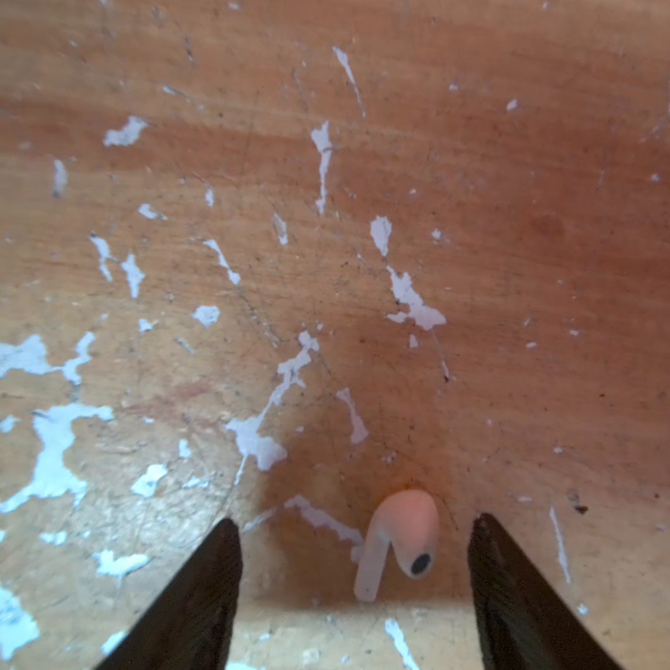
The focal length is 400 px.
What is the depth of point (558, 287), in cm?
11.2
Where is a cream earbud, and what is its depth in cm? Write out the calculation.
Position in the image: (405, 521)
Edge pixels: (365, 539), (435, 556)
Span in pixels = √((435 − 365)² + (556 − 539)²) = 72 px
Real span ≈ 1.9 cm
Distance from the camera = focal length × real span / span in pixels = 400 × 1.9 / 72 = 10.6 cm
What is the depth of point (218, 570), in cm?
7.8
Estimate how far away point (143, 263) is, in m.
0.11
